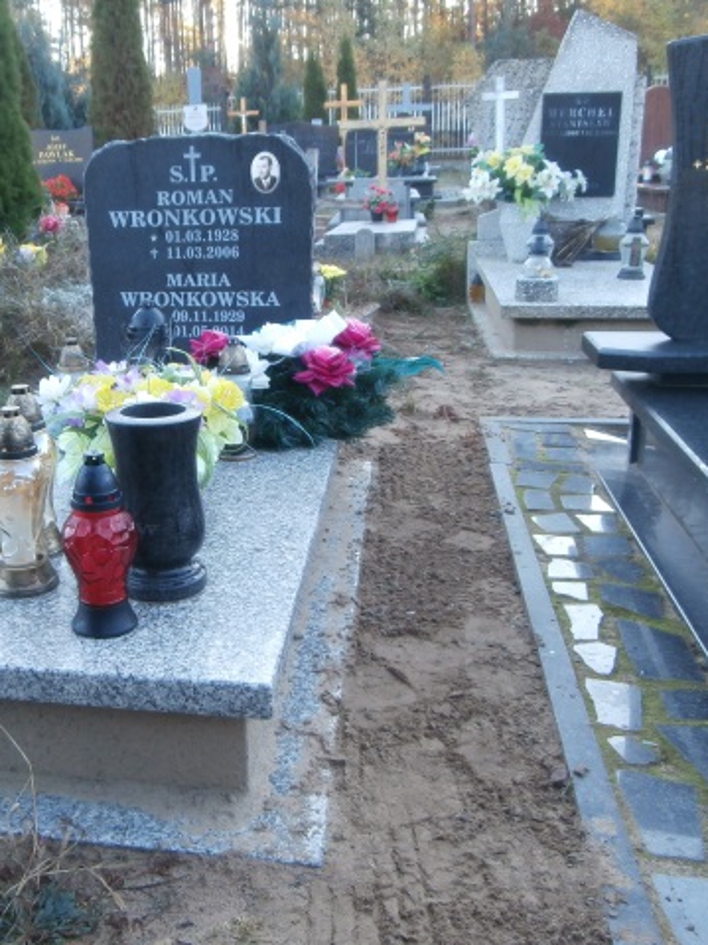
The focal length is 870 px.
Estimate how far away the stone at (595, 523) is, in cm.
262.0
